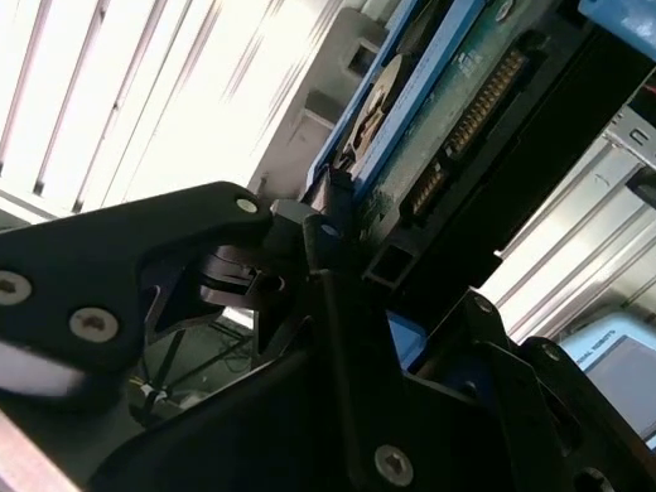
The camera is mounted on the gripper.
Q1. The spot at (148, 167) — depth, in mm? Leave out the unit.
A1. 493

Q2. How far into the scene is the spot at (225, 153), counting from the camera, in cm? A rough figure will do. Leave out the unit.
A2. 48

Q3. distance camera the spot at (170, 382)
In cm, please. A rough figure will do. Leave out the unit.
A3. 143

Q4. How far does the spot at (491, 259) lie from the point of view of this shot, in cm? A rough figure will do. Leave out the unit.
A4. 12

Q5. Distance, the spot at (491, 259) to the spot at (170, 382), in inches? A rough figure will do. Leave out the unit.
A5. 57

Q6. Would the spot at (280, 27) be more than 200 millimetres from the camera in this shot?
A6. Yep

